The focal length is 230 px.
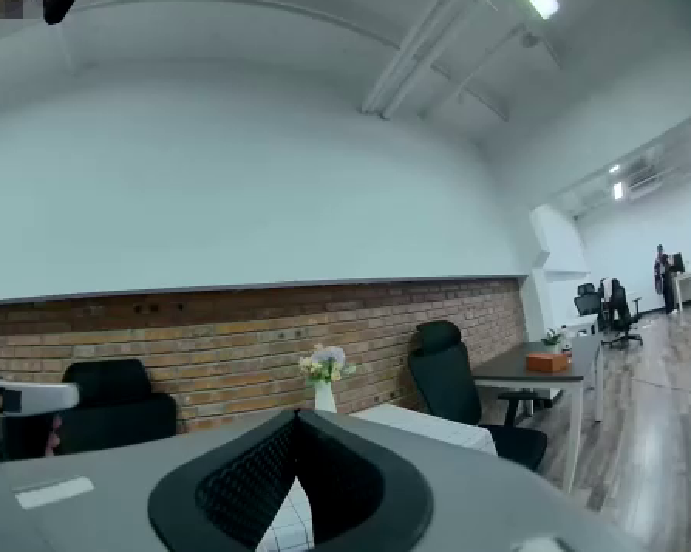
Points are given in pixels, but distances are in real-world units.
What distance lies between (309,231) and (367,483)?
43.38 inches

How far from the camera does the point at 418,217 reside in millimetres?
1557

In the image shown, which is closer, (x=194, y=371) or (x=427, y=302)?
(x=194, y=371)

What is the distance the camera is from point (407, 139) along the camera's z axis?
1.841m

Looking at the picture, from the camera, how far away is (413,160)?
1772mm

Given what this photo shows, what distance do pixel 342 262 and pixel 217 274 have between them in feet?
1.919

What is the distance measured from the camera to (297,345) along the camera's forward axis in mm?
1049

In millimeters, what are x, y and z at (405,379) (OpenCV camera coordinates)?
(370, 597, 1302)

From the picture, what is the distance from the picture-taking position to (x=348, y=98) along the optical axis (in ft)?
5.455

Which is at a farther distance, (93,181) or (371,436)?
(93,181)

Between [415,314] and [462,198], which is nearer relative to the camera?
[415,314]

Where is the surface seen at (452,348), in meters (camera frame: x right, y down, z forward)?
(0.673, 0.435, 1.389)

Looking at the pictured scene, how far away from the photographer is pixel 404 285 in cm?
149.8

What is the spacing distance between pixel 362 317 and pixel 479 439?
0.790 metres

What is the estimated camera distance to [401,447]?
65mm

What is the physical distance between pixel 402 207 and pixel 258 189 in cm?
90.5

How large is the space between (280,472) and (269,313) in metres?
1.008

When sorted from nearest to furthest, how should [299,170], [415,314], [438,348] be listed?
[299,170] → [438,348] → [415,314]

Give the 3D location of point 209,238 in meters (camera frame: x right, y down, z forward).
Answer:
(-0.553, -0.164, 0.852)

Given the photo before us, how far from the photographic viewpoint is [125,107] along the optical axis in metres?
0.763

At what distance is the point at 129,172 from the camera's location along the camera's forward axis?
28.67 inches

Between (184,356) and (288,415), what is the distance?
3.201ft

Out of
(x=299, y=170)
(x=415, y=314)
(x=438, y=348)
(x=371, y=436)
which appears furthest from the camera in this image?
(x=415, y=314)
